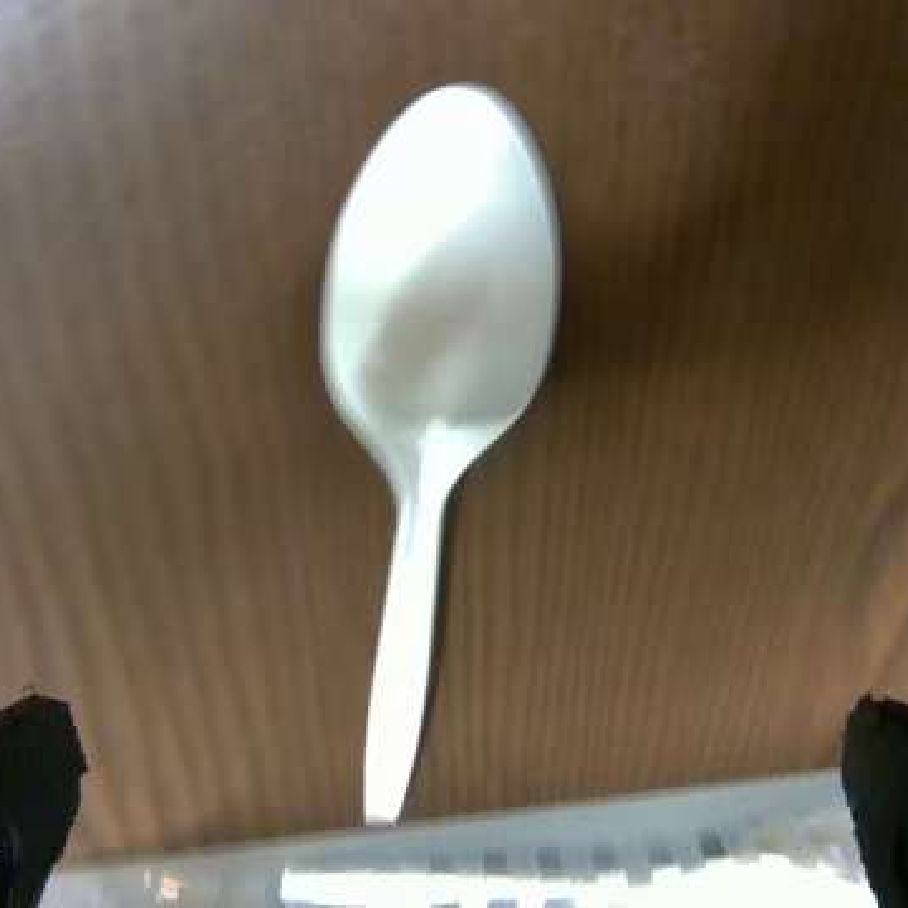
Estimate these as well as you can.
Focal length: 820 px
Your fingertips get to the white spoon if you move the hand 0.1 cm to the left, 4.4 cm up and 5.9 cm forward.
